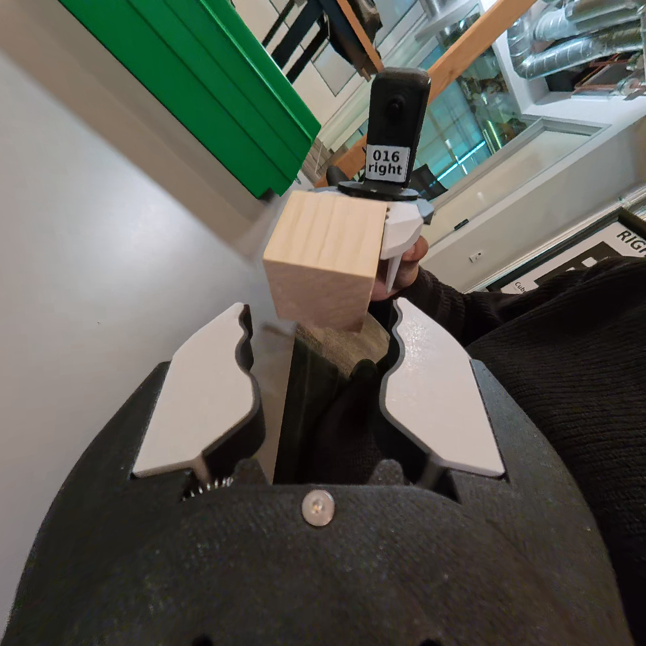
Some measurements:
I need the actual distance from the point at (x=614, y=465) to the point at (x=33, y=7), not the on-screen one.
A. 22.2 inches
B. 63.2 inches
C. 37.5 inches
A

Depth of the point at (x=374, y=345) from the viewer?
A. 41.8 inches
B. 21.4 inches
B

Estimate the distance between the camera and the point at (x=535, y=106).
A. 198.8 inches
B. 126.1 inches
B

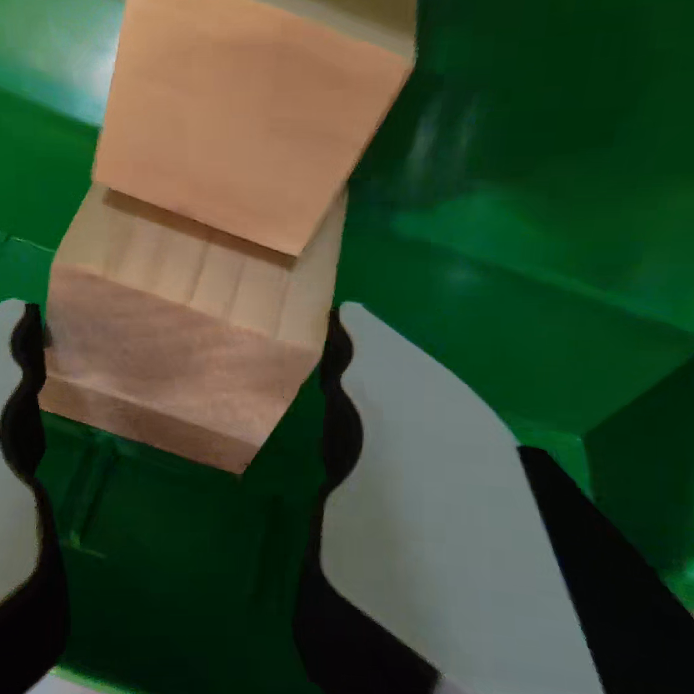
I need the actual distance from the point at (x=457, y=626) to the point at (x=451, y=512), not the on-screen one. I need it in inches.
0.6 inches.

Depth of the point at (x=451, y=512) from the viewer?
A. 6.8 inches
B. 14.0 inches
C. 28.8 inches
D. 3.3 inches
D

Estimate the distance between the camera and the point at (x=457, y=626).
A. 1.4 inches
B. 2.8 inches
B

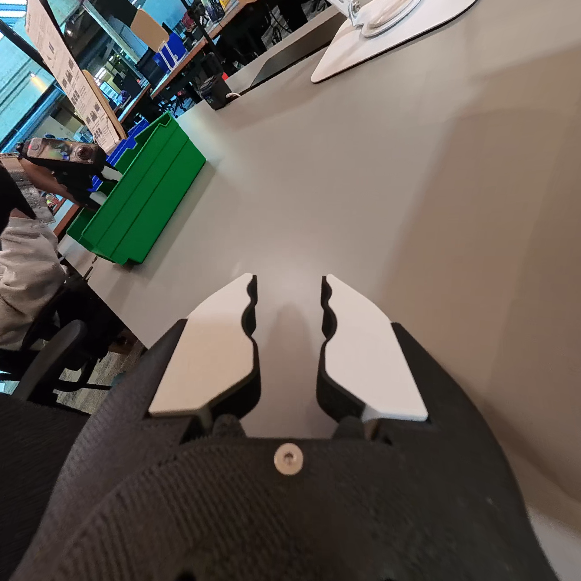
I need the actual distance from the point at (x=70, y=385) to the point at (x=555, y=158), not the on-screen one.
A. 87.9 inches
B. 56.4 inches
B

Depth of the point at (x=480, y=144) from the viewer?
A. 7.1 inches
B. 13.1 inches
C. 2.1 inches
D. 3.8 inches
A

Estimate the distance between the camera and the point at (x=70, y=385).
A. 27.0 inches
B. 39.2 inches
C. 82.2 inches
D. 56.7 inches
B

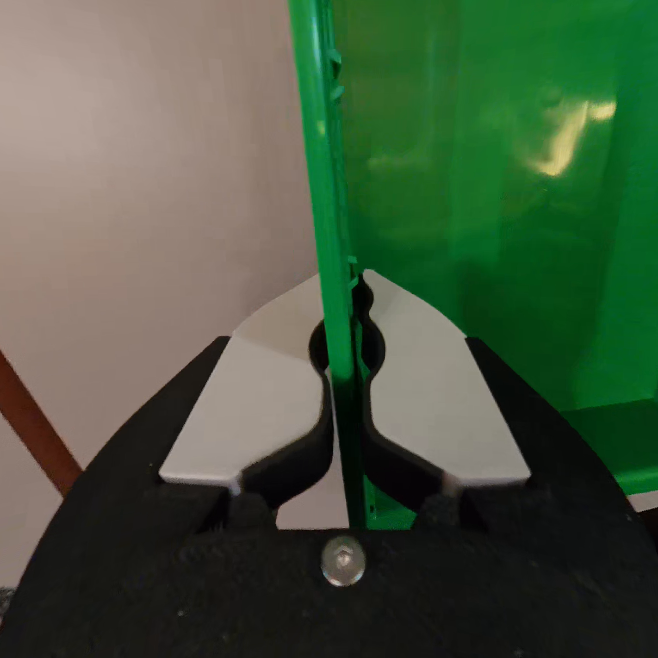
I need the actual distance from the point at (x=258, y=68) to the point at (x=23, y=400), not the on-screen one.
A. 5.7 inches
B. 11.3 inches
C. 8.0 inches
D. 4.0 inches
C

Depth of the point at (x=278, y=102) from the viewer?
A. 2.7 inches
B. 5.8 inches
B

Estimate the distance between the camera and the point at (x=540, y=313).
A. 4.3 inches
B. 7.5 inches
B

